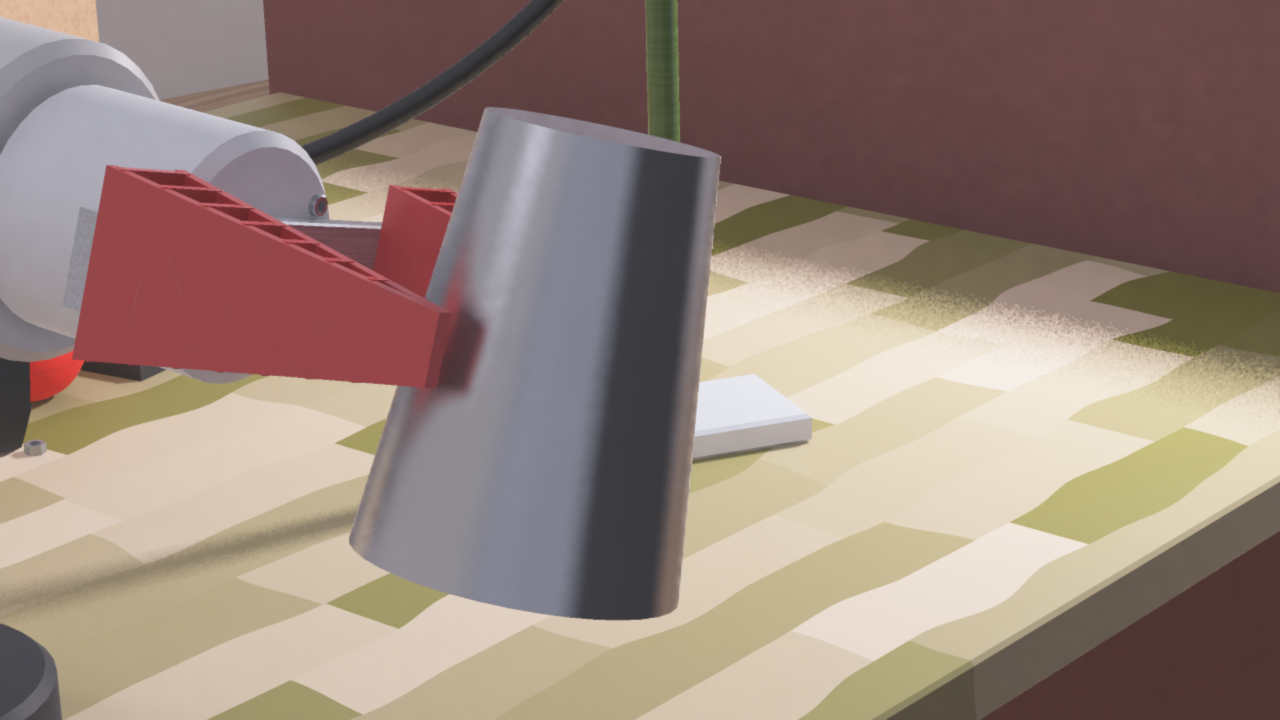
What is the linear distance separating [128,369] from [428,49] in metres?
0.566

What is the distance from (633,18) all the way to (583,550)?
4.455ft

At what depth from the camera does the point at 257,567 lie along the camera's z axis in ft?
4.071

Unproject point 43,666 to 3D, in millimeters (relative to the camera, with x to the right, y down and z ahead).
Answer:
(-230, 118, 1066)

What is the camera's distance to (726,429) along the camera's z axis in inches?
53.30

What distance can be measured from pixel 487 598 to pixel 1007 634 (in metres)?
0.668

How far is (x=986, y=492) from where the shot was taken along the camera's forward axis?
51.36 inches

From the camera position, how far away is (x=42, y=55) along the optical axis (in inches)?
23.50

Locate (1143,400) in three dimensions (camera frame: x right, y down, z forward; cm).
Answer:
(25.9, 2.1, 141.8)

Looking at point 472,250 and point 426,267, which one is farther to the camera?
point 426,267

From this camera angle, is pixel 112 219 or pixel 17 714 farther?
pixel 17 714

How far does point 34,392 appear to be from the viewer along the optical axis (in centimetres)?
143.8

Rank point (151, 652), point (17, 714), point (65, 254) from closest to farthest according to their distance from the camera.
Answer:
point (65, 254), point (17, 714), point (151, 652)

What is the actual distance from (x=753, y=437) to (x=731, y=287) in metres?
0.268

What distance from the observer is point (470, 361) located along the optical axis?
51.9 centimetres

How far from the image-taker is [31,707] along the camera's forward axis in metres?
1.038

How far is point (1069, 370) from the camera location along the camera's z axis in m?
1.464
